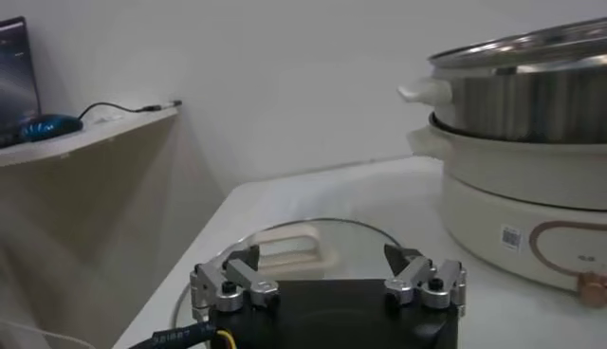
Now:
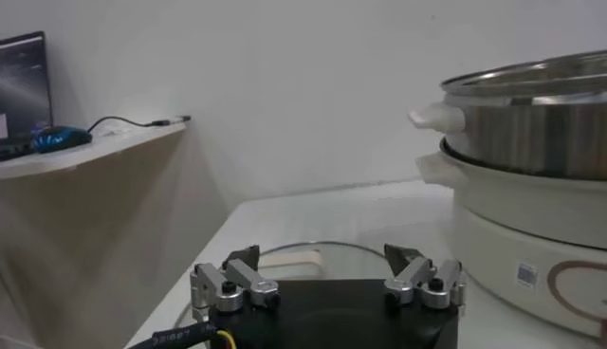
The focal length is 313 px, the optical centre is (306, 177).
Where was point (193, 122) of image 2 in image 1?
[184, 107]
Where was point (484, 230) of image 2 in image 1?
[472, 198]
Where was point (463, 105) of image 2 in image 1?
[450, 77]
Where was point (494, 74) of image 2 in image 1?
[481, 48]
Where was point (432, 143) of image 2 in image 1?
[422, 117]
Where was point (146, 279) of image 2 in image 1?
[146, 264]
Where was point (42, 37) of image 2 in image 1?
[23, 23]
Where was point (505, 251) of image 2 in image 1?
[491, 217]
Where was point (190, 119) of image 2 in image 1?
[181, 103]
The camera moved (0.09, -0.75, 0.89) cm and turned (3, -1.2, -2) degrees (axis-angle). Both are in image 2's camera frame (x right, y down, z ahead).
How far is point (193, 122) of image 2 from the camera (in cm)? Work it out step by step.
In image 1: (184, 107)
Lens distortion: small
Without the rotation = (184, 107) rotated by (-3, 1.2, 2) degrees = (195, 120)
Disparity in x = 195 − 193 = 2 px, too small to triangulate
Depth by eye ≈ 71.8 cm
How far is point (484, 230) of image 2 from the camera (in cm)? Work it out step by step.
In image 1: (472, 198)
Lens distortion: small
Without the rotation = (472, 198) rotated by (-3, 1.2, 2) degrees = (480, 221)
Disparity in y = 221 − 230 = -9 px, too small to triangulate
Depth by eye ≈ 30.4 cm
